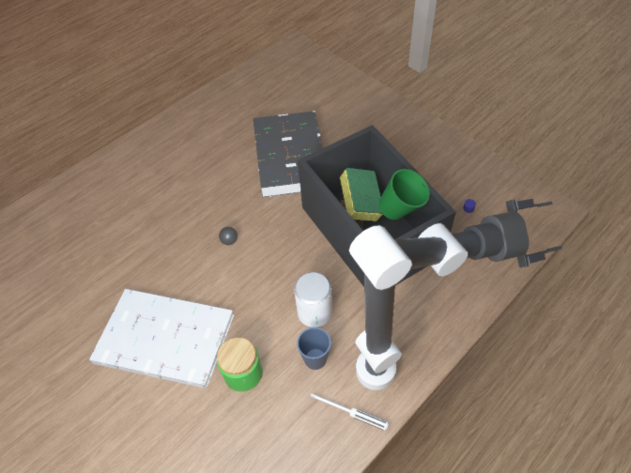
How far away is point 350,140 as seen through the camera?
129.6cm

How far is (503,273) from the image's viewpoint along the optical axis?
1275 mm

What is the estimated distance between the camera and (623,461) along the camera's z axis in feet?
6.186

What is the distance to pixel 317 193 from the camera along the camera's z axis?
1251mm

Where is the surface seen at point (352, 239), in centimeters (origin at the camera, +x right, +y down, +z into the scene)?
(7.7, 0.7, 119.1)

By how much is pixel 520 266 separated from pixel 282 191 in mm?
620

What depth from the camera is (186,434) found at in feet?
3.636

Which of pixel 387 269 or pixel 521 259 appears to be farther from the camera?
pixel 521 259

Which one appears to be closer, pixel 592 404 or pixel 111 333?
pixel 111 333

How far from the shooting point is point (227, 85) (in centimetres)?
166.9

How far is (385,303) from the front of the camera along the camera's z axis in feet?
2.844

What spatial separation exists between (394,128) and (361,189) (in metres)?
0.329

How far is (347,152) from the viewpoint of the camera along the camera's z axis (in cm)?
132.3

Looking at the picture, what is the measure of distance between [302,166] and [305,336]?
1.202 feet

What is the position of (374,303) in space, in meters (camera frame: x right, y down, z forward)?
(0.089, 0.101, 0.868)

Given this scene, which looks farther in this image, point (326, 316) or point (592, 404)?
point (592, 404)

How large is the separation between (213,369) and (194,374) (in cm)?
4.2
